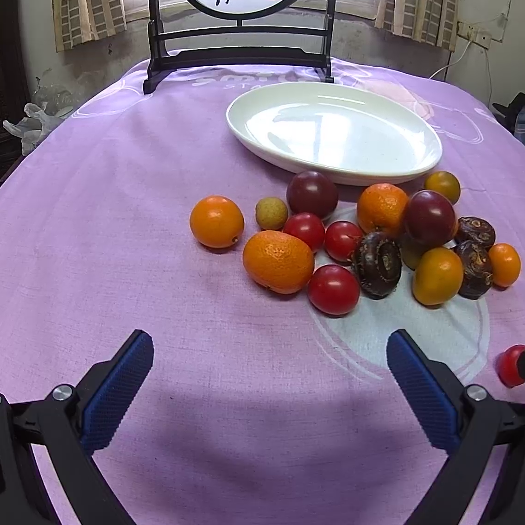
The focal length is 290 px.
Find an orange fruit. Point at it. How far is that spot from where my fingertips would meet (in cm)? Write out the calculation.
Where the fingertips would meet: pixel (268, 328), depth ≈ 13.1 cm
Orange fruit: pixel (277, 261), depth ≈ 16.2 cm
Ahead = object depth − fingertip depth = 16.2 − 13.1 = 3.1 cm
Right of the fingertips ≈ 0.5 cm
Down from the fingertips ≈ -3.1 cm
Total distance = √(ahead² + right² + down²) = √(3.1² + 0.5² + (-3.1)²) = 4.4 cm
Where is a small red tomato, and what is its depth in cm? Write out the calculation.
Pixel: (333, 290)
Opposite edges: (322, 311), (347, 269)
Size in pixels = √((347 − 322)² + (311 − 269)²) = 49 px
Real size ≈ 2.9 cm
Depth = focal length × real size ÷ size in pixels = 290 × 2.9 ÷ 49 = 17.2 cm
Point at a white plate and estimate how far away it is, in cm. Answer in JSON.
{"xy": [354, 135], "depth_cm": 31.8}
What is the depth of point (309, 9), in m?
0.790
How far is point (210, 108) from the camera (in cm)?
36.2
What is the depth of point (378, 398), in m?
0.140
